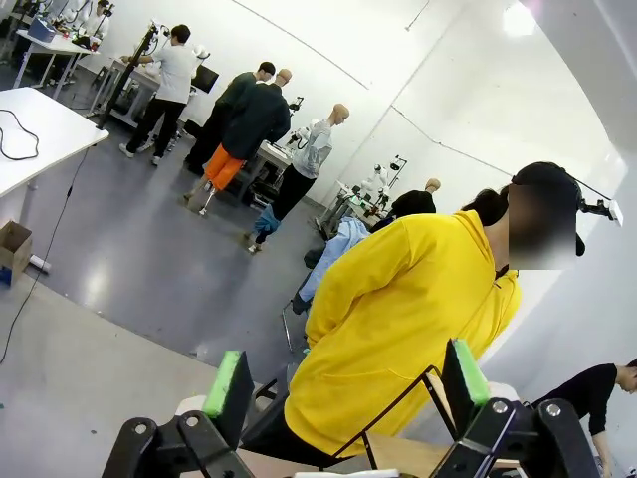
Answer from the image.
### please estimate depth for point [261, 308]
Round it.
Roughly 2.9 m

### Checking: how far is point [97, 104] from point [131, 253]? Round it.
Roughly 3.4 m

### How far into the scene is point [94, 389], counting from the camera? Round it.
Roughly 1.4 m

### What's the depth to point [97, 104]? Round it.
Roughly 4.2 m

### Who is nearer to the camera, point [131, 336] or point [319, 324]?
Point [319, 324]

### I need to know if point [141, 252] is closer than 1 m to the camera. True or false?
False

